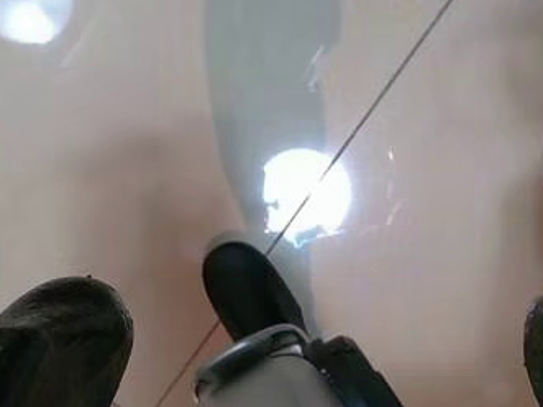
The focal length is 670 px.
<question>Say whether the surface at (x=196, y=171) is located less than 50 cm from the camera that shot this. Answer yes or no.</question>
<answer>no</answer>
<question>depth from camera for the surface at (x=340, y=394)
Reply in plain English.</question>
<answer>Its depth is about 26.1 cm.</answer>
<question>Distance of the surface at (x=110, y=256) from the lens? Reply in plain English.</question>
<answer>Approximately 63.8 cm.</answer>
